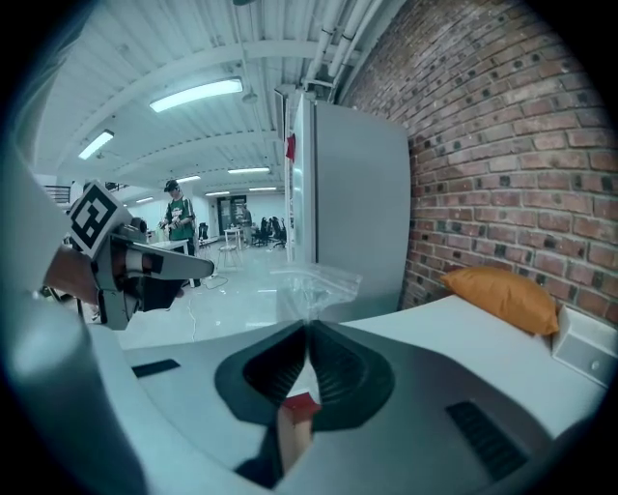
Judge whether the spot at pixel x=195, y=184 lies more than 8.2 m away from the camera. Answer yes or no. no
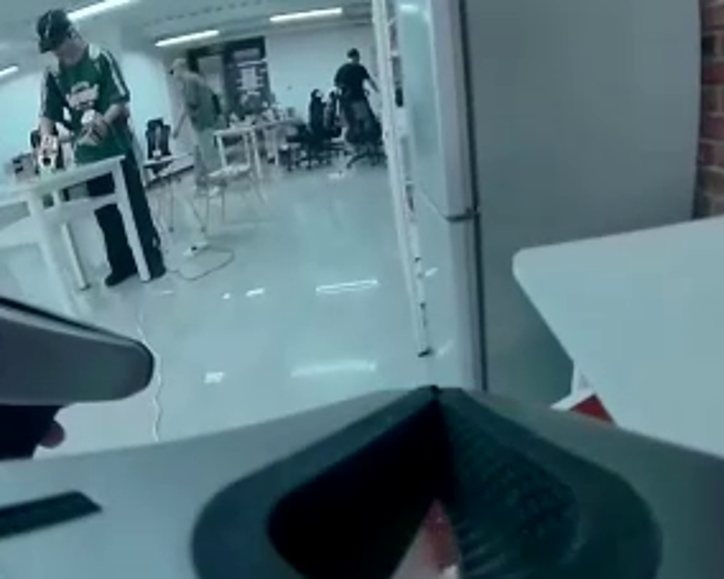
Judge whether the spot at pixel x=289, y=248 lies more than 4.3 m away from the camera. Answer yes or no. no
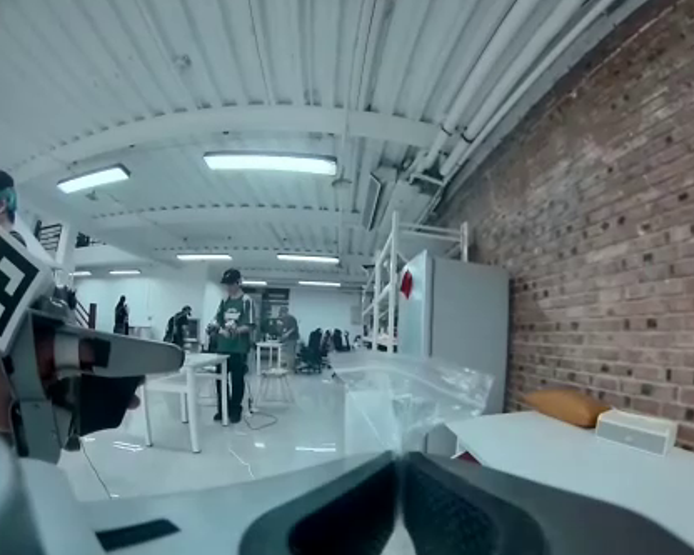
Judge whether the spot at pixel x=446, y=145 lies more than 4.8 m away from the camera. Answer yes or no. no
